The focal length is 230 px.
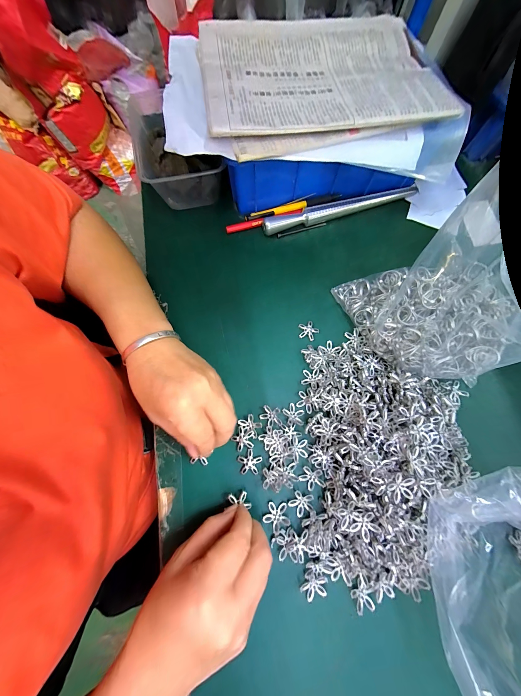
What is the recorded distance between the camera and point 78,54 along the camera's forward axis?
1.20 meters

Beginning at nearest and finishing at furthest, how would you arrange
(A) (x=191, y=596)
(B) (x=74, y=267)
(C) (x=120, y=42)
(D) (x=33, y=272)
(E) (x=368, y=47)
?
(A) (x=191, y=596)
(D) (x=33, y=272)
(B) (x=74, y=267)
(E) (x=368, y=47)
(C) (x=120, y=42)

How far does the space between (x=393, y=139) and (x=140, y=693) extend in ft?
1.69

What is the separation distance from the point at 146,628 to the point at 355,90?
1.714 ft

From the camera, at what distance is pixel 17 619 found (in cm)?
13.5

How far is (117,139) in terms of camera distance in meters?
1.23

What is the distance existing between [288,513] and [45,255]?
0.32 m

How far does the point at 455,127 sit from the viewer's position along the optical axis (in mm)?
265

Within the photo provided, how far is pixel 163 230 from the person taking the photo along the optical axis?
0.32 m

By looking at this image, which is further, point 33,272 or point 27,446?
point 33,272

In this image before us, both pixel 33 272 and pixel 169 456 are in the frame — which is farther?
pixel 169 456

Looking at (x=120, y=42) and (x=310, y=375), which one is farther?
(x=120, y=42)

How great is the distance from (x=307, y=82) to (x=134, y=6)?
1783mm

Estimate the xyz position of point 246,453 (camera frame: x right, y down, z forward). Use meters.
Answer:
(-0.015, 0.115, 0.245)

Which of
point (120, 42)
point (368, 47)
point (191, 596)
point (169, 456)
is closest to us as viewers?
point (191, 596)

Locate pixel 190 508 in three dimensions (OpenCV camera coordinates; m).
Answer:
(-0.072, 0.163, 0.229)

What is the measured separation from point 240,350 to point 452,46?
460 millimetres

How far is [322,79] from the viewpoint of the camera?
0.877ft

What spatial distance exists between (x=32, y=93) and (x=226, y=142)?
61.91 inches

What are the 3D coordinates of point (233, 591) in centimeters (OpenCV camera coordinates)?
(-1.8, 16.8, 15.5)

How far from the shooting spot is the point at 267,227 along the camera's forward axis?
1.010 ft

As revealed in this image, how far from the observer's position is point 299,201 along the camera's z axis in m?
0.32

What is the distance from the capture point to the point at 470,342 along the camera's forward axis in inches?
8.77
